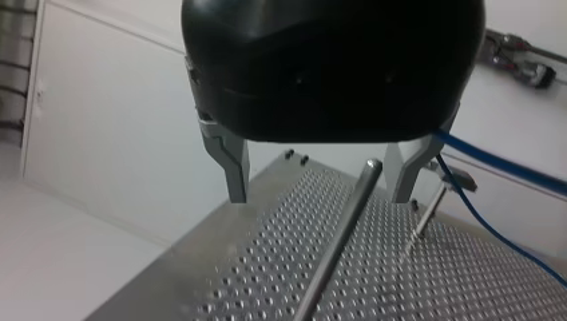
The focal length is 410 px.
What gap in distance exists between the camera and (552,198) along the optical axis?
111.1cm

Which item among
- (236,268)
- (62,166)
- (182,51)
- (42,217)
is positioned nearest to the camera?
(236,268)

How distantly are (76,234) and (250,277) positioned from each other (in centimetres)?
119.6

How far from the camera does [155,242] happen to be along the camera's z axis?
1.458 meters

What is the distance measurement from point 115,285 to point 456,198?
1.023m

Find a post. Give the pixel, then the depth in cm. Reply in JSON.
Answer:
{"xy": [338, 234], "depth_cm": 27.6}

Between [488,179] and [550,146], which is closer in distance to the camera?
[488,179]

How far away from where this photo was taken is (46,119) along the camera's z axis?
1.438 metres

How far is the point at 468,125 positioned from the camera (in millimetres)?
1331

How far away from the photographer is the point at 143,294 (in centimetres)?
30.3

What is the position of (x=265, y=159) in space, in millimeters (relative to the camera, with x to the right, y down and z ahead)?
(-72, -42, 1281)

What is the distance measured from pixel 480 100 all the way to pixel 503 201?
0.349m

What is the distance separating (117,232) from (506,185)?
1.256 meters

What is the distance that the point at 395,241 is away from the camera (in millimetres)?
549

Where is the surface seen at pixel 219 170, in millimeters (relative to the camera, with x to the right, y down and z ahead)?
(-223, -9, 1328)

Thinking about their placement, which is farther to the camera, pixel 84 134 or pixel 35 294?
pixel 84 134

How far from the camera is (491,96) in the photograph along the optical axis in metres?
1.289

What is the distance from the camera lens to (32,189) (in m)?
1.497
